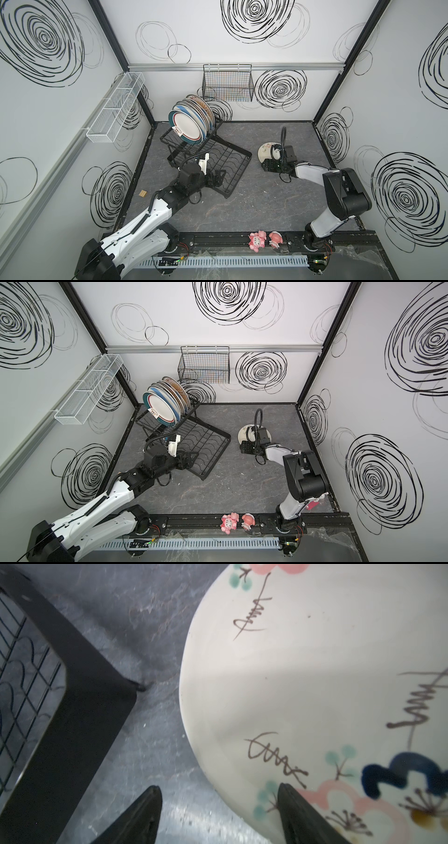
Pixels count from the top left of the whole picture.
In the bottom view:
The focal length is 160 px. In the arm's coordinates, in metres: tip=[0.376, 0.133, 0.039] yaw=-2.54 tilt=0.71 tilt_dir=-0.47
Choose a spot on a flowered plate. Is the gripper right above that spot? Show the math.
Flowered plate: at (302, 685)
Going straight down, the gripper lands at: (231, 778)
Error right in the image ≈ 0.053 m
Error up in the image ≈ 0.063 m
Image right, in the arm's axes = (cos(yaw), sin(yaw)) = (cos(-2.54), sin(-2.54)) = (-0.824, -0.566)
Image up, in the arm's axes = (-sin(yaw), cos(yaw)) = (0.566, -0.824)
Move = error right · image right + error up · image up = 0.053 · (-0.824, -0.566) + 0.063 · (0.566, -0.824) = (-0.008, -0.082) m
Target = tip + move = (0.376, 0.133) + (-0.008, -0.082) = (0.368, 0.051) m
Distance to move = √((-0.008)² + (-0.082)²) = 0.082 m
Lined up (within 0.02 m)? 0.082 ≥ 0.02, so no
